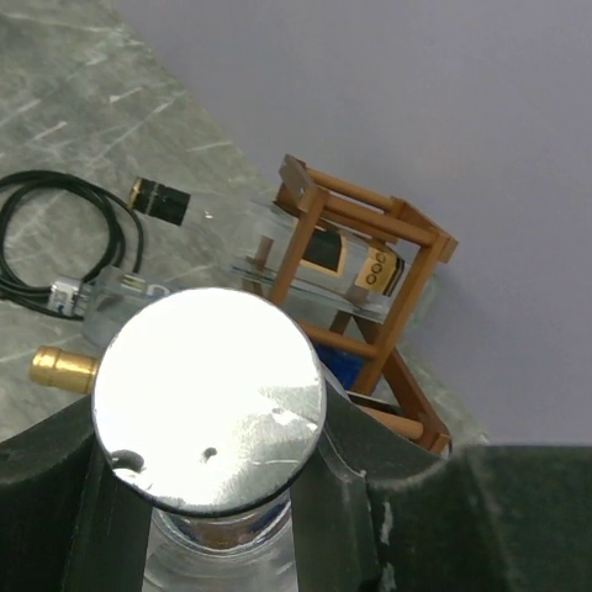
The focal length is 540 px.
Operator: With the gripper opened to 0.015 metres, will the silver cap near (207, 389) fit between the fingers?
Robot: no
